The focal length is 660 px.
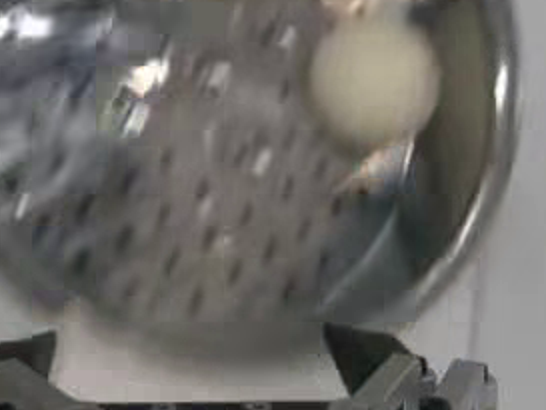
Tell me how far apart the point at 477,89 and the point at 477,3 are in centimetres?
4.6

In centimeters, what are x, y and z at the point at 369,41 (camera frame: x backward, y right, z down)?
(-36.1, 4.9, -8.7)

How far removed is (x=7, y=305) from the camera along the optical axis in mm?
425

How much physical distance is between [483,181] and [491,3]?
0.095m

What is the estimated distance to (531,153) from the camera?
60.0 cm

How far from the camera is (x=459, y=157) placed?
14.31 inches

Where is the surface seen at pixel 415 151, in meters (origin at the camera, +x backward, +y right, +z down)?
(-0.375, 0.075, -0.030)

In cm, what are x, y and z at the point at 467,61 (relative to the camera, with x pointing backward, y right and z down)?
(-37.1, 10.2, -7.7)

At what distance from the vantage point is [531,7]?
0.635 metres

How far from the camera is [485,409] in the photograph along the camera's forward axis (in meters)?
0.175

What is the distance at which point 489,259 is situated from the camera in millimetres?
588

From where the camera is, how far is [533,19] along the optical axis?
0.630m

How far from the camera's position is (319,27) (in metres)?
0.362

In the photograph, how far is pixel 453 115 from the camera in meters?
0.372

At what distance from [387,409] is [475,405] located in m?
0.023
